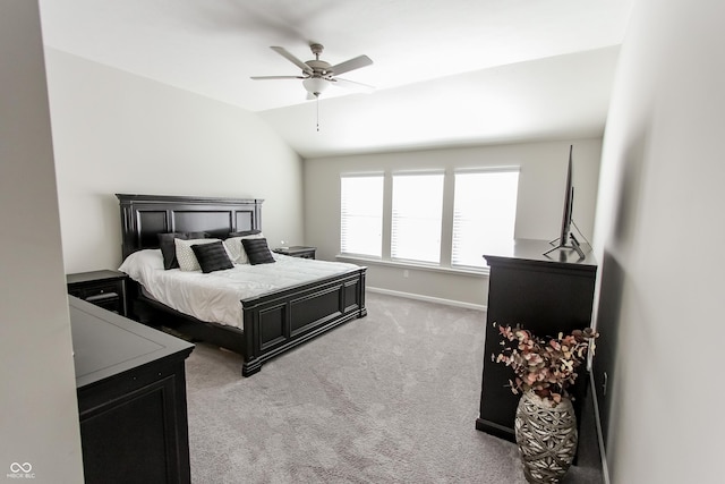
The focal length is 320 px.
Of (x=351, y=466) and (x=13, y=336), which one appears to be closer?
(x=13, y=336)

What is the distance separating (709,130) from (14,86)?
177 cm

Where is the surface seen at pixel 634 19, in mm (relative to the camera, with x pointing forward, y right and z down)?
(2211, 1861, -1517)

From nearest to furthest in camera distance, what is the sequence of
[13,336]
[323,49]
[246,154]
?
[13,336] → [323,49] → [246,154]

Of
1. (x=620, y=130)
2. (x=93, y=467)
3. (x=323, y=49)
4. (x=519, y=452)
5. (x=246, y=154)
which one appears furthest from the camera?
(x=246, y=154)

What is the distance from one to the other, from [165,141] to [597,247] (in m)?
5.45

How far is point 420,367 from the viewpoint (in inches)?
124

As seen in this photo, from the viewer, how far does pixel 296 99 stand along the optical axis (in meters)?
4.47

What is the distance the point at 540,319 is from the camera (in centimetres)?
200

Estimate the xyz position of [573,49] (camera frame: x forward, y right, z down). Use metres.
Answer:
(2.89, 1.89, -1.72)

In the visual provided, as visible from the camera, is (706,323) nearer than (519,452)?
Yes

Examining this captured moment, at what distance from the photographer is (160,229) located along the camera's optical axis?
426 cm

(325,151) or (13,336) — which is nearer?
(13,336)

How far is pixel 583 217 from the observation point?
4230mm

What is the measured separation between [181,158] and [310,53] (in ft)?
8.34

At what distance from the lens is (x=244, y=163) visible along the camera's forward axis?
538cm

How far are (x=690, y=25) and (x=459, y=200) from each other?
3.89 meters

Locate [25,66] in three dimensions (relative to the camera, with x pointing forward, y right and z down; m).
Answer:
(0.74, -0.77, -0.40)

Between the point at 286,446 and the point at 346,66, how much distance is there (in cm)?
285

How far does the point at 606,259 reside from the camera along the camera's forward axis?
2715mm

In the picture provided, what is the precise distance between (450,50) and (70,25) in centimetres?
333

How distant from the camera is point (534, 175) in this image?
4.43 m

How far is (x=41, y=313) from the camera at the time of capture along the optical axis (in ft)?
2.64
